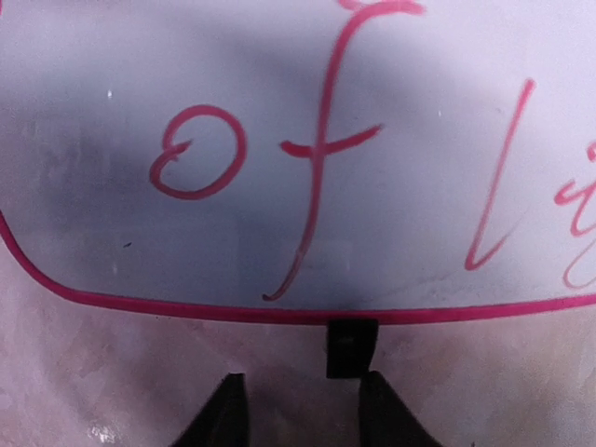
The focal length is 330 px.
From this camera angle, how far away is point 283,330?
4.24 inches

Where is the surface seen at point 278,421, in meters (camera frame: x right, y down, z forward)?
(-0.006, 0.064, 0.094)

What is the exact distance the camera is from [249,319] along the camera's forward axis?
108mm

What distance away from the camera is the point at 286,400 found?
3.81 inches

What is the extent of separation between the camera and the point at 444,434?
0.088 metres

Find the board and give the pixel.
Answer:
(419, 214)

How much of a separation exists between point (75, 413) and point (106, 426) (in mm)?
16

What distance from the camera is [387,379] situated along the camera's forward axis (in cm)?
9.9

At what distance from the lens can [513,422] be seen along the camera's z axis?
0.283 ft

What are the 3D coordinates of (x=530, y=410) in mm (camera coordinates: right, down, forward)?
(86, 69, 87)

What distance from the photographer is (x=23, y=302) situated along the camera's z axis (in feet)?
0.367

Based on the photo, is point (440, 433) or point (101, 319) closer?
point (440, 433)

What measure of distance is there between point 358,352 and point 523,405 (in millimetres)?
72

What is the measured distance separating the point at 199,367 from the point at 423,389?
0.077 m

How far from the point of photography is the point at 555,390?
89mm

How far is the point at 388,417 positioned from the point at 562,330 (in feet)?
0.307
